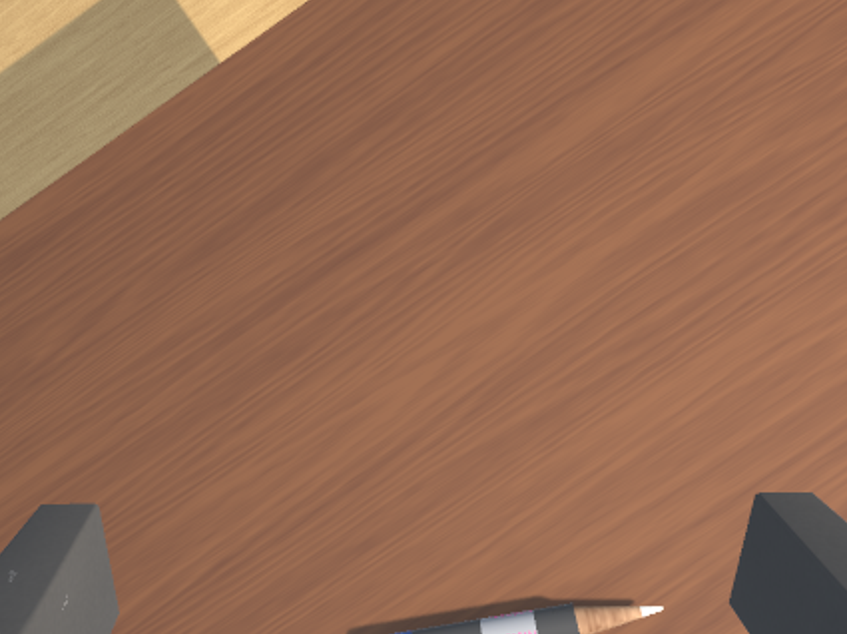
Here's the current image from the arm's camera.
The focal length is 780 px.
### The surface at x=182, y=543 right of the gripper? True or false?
false

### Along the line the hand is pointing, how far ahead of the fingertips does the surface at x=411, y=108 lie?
Still 31 centimetres.

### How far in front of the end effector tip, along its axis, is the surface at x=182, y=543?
I'd say 19 centimetres.

